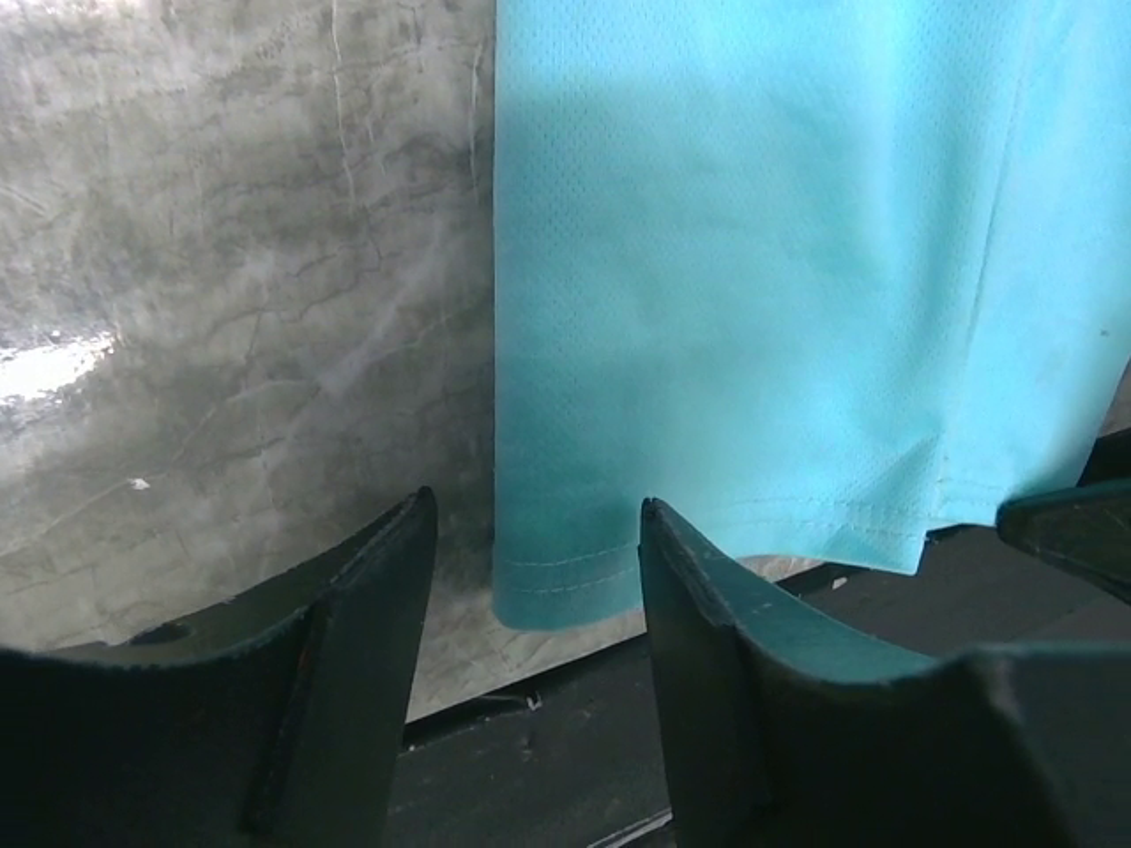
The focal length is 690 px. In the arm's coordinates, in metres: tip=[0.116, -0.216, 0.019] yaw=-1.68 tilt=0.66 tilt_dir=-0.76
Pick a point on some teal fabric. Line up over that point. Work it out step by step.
Teal fabric: at (815, 239)
Going straight down, the gripper lands at: (525, 499)
Gap right in the picture ≈ 0.074 m
Gap up in the picture ≈ 0.053 m
Picture right, in the arm's axes = (cos(yaw), sin(yaw)) = (cos(-1.68), sin(-1.68)) = (-0.109, -0.994)
Picture up, in the arm's axes = (-sin(yaw), cos(yaw)) = (0.994, -0.109)
Move = gap right × picture right + gap up × picture up = 0.074 × (-0.109, -0.994) + 0.053 × (0.994, -0.109) = (0.045, -0.079) m
Target = tip + move = (0.116, -0.216) + (0.045, -0.079) = (0.161, -0.295) m
Distance to move = √(0.045² + (-0.079)²) = 0.091 m
Lined up before the move (within 0.02 m)? 0.091 ≥ 0.02, so no
